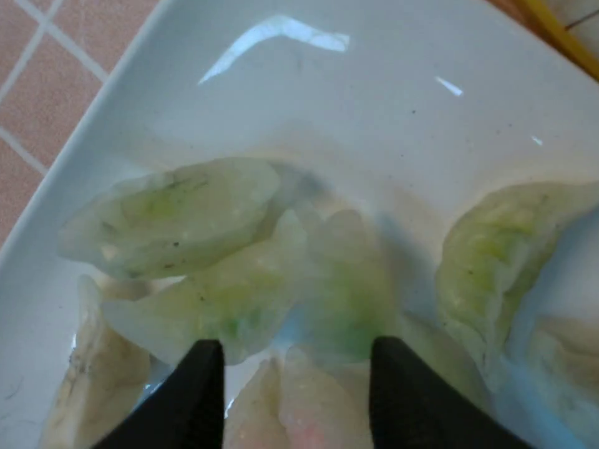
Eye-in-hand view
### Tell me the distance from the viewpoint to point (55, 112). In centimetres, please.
17.1 centimetres

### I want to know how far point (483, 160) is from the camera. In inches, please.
5.8 inches

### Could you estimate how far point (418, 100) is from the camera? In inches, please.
5.8 inches

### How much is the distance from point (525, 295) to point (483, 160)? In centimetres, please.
3.5 centimetres

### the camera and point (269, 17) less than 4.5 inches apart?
no

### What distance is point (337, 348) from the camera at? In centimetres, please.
13.4 centimetres

